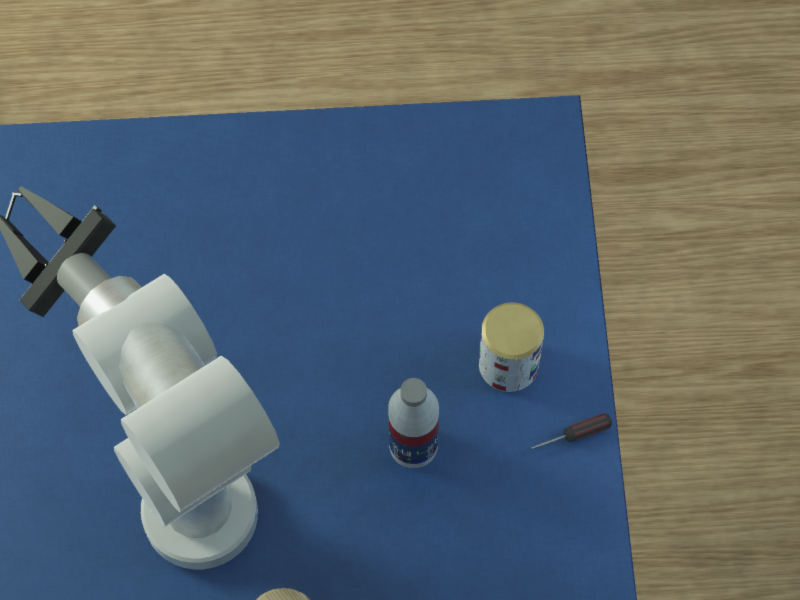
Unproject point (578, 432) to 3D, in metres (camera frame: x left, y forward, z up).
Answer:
(-0.215, 2.223, -0.160)

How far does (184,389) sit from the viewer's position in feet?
5.658

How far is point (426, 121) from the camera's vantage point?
7.969 feet

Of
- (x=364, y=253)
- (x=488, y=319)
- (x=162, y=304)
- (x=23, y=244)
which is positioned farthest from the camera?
(x=364, y=253)

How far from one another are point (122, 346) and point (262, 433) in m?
0.230

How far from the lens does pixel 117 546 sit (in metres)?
2.186

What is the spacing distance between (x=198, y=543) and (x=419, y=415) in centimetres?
30.4

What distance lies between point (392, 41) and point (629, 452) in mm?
934

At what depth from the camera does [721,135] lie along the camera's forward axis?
344.4 centimetres

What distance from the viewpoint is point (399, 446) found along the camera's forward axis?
85.49 inches

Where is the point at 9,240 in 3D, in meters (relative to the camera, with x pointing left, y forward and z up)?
(0.435, 2.053, 0.066)

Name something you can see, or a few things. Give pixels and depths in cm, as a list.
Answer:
- can (510, 347): 217.1 cm
- bottle (413, 424): 210.5 cm

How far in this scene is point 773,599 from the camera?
306.9 centimetres

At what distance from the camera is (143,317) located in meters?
1.888

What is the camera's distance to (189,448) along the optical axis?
1697 millimetres

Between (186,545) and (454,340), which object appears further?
(454,340)

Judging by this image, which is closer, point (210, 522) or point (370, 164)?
point (210, 522)

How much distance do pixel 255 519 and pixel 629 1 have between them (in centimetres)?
173.8
